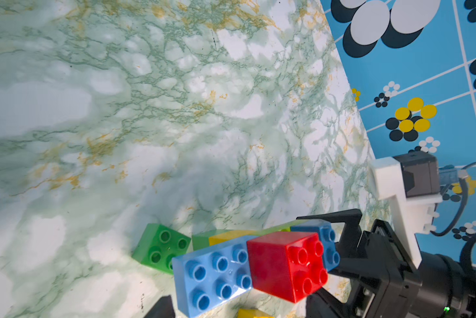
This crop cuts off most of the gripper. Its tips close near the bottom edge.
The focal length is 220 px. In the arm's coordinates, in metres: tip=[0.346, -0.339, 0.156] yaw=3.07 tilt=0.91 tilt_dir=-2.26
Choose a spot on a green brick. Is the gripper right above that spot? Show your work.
Green brick: at (163, 243)
Spot straight below the gripper: (199, 293)
Error right in the image ~ 0.000 m
Error up in the image ~ 0.024 m
Image right, in the arm's axes = (cos(yaw), sin(yaw)) = (cos(3.07), sin(3.07)) = (-0.997, 0.072)
Image up, in the arm's axes = (-sin(yaw), cos(yaw)) = (-0.072, -0.997)
Move = error right * image right + error up * image up = 0.000 * (-0.997, 0.072) + 0.024 * (-0.072, -0.997) = (-0.002, -0.024) m
Target = tip + move = (0.346, -0.339) + (-0.002, -0.024) = (0.344, -0.363) m
Distance to move = sqrt((-0.002)**2 + (-0.024)**2) = 0.024 m
Lined up (within 0.02 m)? 0.024 >= 0.02, so no
